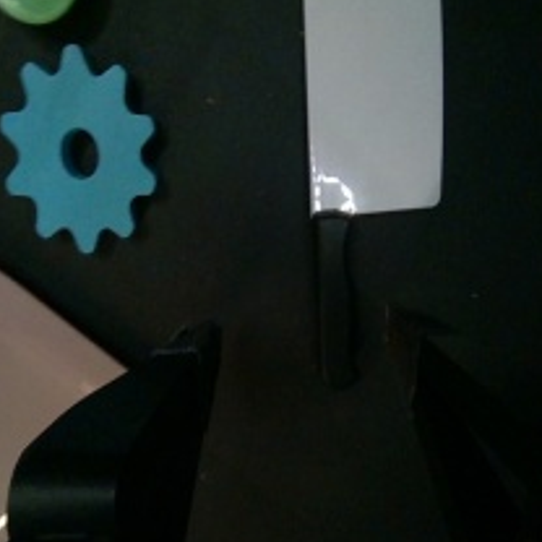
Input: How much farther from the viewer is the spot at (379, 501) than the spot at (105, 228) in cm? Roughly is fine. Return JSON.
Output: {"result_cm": 3}
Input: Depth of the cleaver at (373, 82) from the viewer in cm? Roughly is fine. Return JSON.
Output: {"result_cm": 17}
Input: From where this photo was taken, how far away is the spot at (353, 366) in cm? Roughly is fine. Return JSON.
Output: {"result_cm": 18}
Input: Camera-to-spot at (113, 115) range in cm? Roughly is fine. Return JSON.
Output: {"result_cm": 16}
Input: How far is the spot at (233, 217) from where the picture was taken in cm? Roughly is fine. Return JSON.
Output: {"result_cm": 17}
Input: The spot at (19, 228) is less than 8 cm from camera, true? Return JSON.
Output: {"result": false}
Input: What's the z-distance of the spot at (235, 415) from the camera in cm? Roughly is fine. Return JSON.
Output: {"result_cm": 18}
